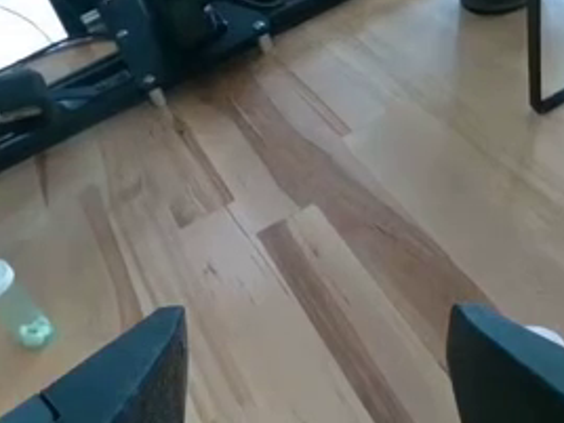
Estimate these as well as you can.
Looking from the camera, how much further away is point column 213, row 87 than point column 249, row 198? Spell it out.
Twelve centimetres.
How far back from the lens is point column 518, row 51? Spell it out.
Fifty-two centimetres.
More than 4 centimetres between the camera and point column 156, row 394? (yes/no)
Yes.
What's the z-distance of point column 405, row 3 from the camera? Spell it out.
Sixty-one centimetres.
